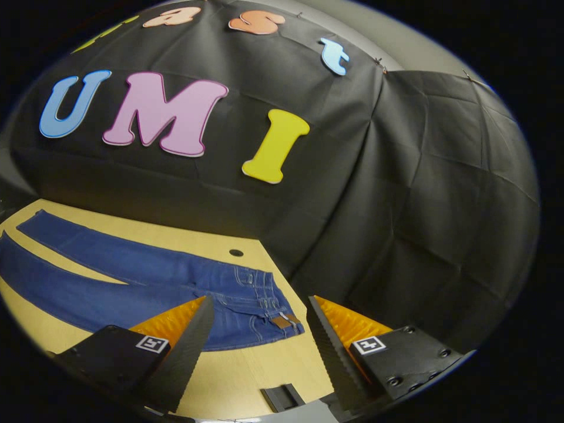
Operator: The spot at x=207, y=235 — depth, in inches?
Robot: 26.0 inches
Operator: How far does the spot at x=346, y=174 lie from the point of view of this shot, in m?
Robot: 0.733 metres
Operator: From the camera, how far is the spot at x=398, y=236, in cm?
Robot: 60.7 centimetres
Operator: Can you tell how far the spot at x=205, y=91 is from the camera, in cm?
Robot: 42.8 centimetres
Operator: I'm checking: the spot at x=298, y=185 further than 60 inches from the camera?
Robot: no
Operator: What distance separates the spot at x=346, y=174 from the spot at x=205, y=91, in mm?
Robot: 624 millimetres
